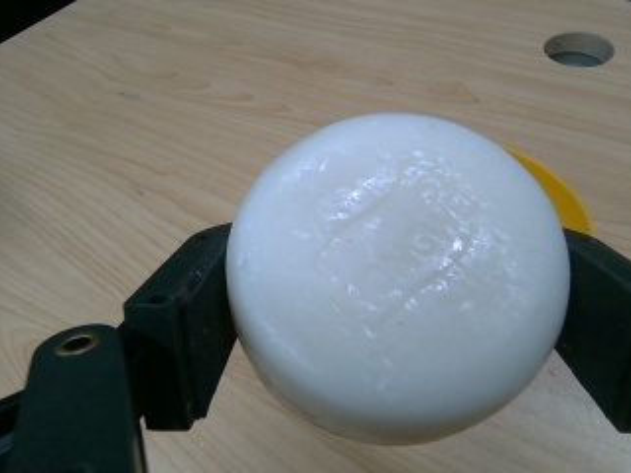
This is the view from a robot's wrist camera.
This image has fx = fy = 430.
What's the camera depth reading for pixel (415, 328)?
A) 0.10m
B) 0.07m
B) 0.07m
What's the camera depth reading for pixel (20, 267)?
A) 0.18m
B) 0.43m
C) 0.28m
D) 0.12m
C) 0.28m
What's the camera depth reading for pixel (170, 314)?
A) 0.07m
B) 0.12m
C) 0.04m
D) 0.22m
A) 0.07m
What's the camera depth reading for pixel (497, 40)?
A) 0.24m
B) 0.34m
B) 0.34m
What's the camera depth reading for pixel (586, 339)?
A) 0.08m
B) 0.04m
A) 0.08m
